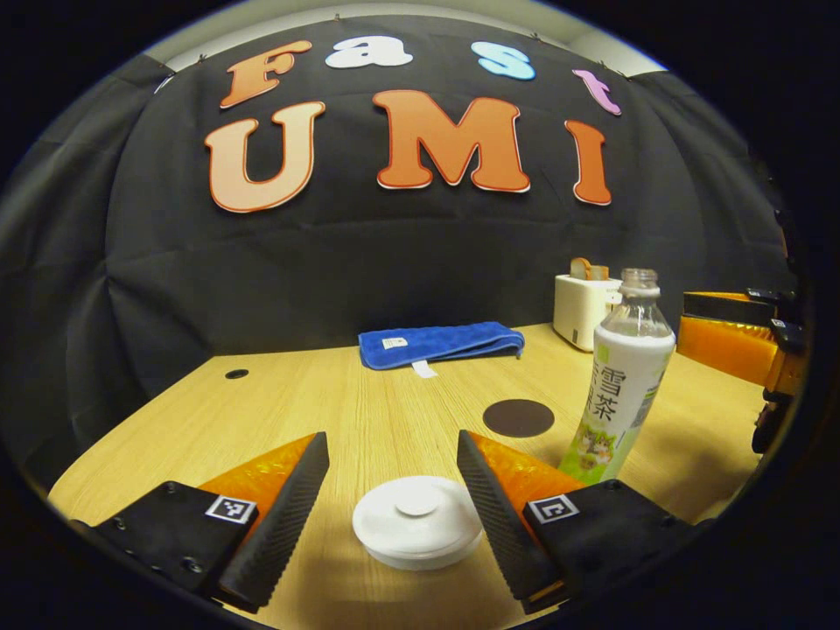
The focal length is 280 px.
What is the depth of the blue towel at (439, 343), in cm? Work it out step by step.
Actual size ~ 33.9 cm
Endpoints: (359, 352), (522, 335)
Apparent size = sqrt((522 - 359)**2 + (352 - 335)**2) = 164 px
Distance = focal length * actual size / apparent size = 280 * 33.9 / 164 = 57.9 cm
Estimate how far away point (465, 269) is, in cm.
59.8
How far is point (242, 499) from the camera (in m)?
0.069
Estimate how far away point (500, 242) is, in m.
0.570
